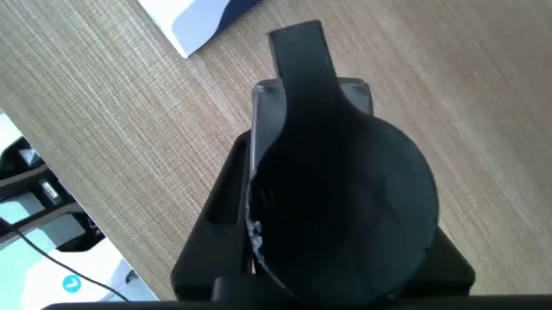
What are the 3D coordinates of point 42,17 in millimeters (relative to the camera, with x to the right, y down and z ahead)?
(-148, -87, 178)

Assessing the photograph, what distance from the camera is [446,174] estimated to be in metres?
0.195

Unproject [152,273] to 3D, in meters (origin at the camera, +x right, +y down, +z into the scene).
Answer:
(-0.082, 0.080, 0.187)

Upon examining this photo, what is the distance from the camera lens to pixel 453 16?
193 millimetres

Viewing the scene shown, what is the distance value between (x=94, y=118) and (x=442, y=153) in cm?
23.6

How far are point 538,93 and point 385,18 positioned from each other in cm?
12.2

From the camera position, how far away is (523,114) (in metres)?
0.197

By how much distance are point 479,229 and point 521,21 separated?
0.492ft

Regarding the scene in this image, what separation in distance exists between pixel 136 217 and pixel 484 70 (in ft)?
0.850

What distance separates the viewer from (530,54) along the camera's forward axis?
196mm

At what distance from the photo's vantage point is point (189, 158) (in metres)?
0.186

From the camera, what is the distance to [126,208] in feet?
0.606

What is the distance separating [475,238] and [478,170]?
49 millimetres

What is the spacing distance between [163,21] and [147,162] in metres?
0.090

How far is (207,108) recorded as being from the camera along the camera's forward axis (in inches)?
7.32

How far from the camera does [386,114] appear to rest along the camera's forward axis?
0.192 m

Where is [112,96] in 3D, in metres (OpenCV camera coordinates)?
(-0.105, -0.037, 0.182)

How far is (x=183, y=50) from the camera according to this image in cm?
18.2
